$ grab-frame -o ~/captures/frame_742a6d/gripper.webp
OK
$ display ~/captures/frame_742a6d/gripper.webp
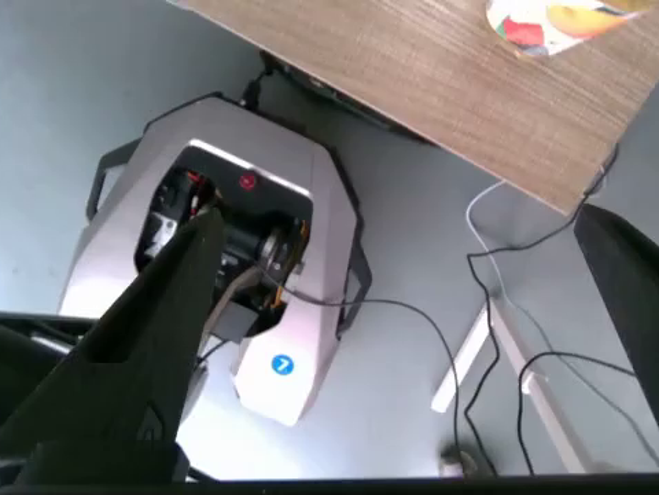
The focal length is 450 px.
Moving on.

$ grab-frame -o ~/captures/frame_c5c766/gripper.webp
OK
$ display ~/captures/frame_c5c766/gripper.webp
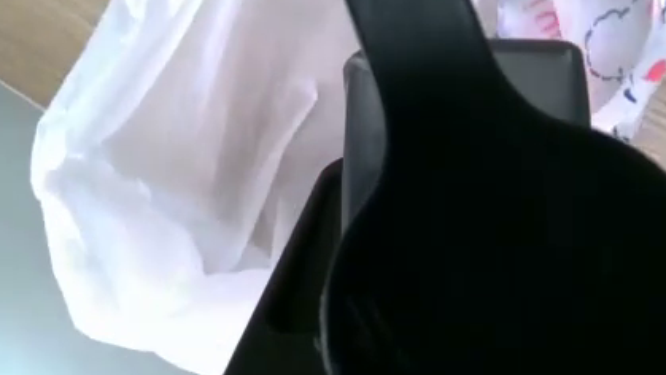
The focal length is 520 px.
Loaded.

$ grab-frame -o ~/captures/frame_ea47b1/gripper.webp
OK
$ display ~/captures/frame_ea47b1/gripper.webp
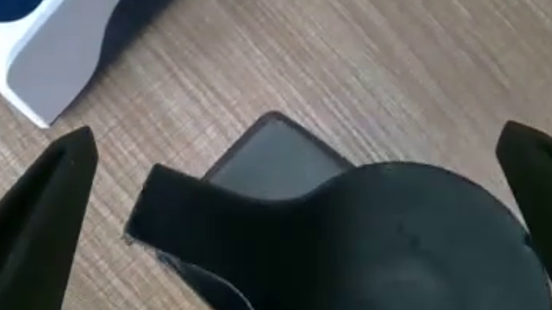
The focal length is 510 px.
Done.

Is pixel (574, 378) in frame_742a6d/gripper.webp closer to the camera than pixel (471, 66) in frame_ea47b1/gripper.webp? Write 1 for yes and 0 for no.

0

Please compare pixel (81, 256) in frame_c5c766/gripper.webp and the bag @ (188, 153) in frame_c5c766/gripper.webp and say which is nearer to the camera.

pixel (81, 256) in frame_c5c766/gripper.webp

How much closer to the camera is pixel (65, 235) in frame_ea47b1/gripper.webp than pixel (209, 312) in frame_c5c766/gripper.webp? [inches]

5.6 inches

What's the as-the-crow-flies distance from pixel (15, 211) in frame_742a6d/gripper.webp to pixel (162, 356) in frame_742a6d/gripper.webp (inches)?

52.4 inches

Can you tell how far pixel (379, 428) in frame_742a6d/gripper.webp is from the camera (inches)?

48.7 inches

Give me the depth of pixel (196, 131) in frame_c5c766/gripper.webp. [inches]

12.4 inches

